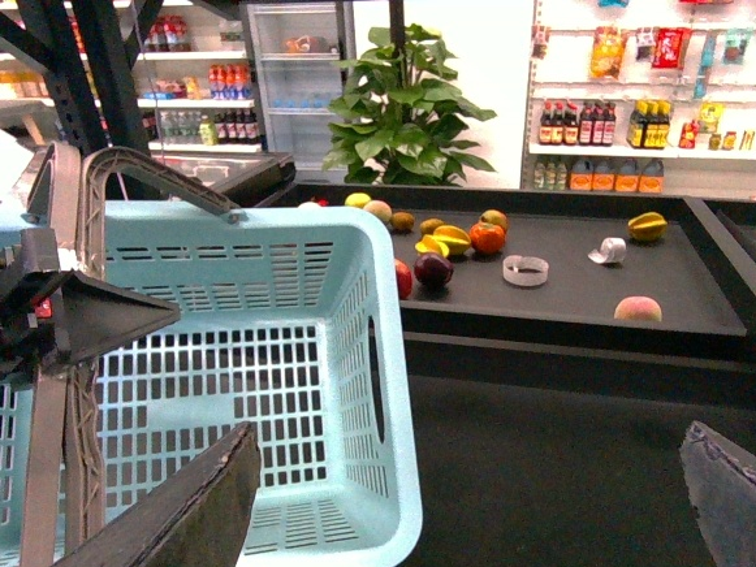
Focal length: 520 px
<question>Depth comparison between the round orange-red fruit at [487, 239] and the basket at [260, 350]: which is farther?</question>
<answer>Farther: the round orange-red fruit</answer>
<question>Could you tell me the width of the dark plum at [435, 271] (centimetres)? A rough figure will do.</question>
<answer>8 centimetres wide.</answer>
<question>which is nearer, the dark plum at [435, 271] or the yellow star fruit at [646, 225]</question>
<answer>The dark plum is the nearer one.</answer>
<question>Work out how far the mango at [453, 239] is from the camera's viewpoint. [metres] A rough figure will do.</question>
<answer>Depth: 1.25 metres.</answer>
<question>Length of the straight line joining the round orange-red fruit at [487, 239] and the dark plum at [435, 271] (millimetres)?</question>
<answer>Looks like 218 millimetres.</answer>
